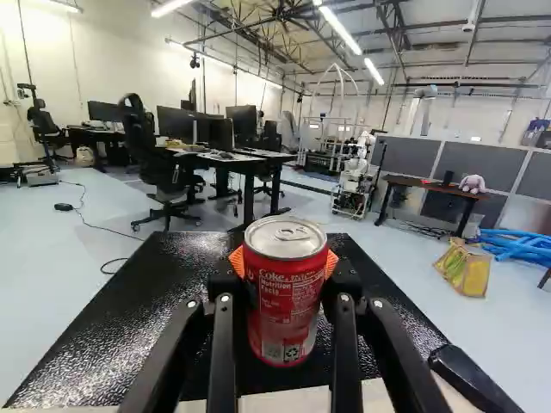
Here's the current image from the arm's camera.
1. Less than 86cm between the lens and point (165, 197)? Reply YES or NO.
NO
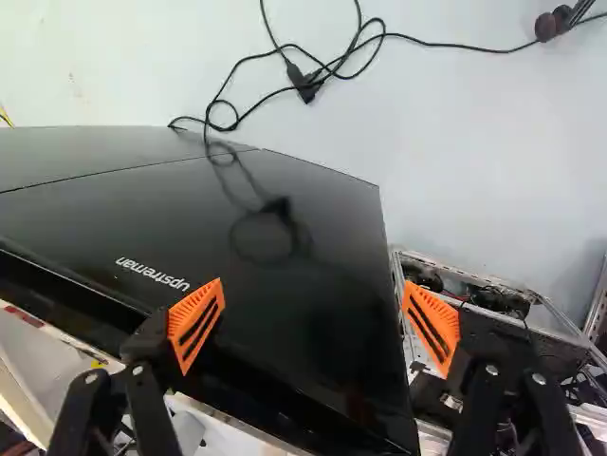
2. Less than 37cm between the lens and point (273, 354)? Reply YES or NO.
YES
